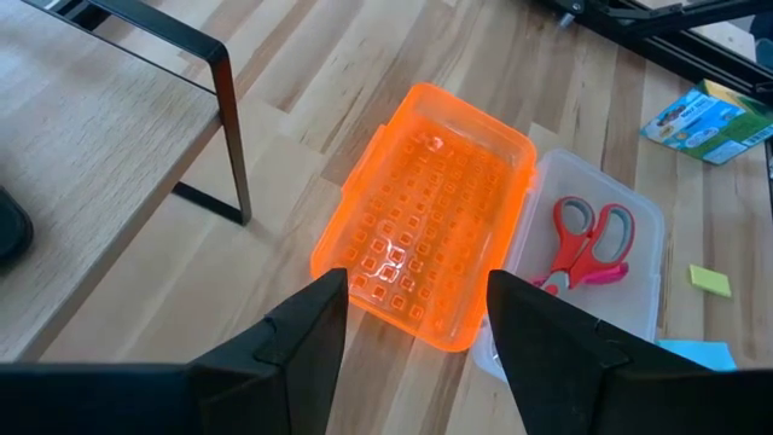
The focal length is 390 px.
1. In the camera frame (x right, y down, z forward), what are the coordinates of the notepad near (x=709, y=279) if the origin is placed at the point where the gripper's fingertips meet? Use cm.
(31.8, 4.0, 28.6)
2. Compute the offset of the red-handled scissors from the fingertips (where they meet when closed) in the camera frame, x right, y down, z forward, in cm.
(15.6, 1.6, 23.4)
